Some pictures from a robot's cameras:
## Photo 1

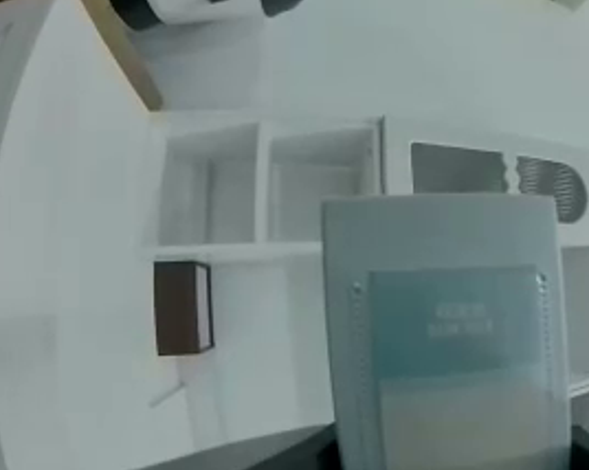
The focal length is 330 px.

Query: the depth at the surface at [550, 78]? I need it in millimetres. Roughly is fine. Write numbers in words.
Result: Nine hundred ninety-five millimetres.
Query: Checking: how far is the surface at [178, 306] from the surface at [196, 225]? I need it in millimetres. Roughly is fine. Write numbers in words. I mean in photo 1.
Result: Two hundred twenty-four millimetres.
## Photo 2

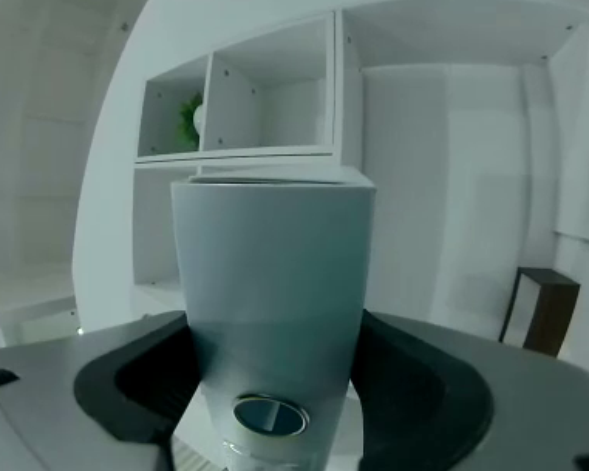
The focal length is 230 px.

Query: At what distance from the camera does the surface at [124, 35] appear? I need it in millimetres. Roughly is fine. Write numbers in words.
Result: Two thousand five hundred forty-six millimetres.
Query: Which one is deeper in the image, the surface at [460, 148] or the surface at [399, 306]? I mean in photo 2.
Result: The surface at [399, 306].
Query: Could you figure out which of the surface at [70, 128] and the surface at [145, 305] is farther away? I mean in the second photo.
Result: The surface at [70, 128].
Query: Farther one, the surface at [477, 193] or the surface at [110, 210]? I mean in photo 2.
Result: The surface at [110, 210].
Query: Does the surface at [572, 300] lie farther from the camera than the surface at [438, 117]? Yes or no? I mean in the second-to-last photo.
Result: No.
